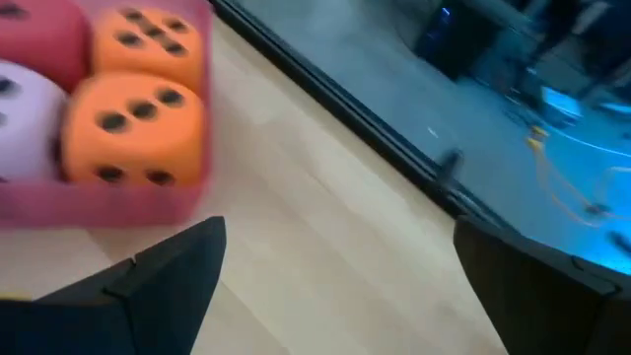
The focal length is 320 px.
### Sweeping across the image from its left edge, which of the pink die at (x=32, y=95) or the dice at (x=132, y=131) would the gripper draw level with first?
The pink die

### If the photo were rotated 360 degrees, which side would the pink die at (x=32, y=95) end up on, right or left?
Left

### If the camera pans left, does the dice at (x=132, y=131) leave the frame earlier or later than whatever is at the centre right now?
Later

